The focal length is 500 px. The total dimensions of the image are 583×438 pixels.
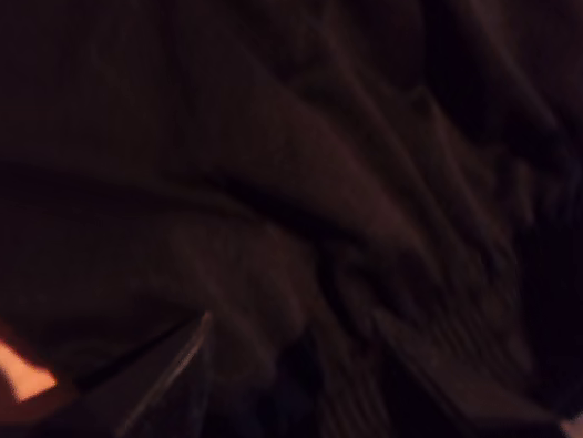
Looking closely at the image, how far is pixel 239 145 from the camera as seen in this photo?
0.177m

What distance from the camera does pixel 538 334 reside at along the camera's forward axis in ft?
0.683

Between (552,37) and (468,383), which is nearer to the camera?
(468,383)

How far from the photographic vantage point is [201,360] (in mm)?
116

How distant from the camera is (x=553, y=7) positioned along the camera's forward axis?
23.8cm

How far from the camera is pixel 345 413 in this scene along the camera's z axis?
0.588 feet

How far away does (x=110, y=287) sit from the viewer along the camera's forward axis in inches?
6.11

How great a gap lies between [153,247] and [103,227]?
0.057ft

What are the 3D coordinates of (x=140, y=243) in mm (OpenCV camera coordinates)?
(-50, 8, 163)

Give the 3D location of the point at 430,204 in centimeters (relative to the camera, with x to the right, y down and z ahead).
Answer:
(5.4, -0.6, 19.7)

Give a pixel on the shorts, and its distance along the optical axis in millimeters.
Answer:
[245, 166], 176 millimeters

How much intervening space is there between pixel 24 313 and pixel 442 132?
0.168m

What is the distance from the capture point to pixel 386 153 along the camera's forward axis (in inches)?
7.67

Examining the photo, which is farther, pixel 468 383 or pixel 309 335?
pixel 309 335

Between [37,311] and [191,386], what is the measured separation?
0.211 ft

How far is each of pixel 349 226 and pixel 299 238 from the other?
0.76 inches

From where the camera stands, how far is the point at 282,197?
0.179 meters
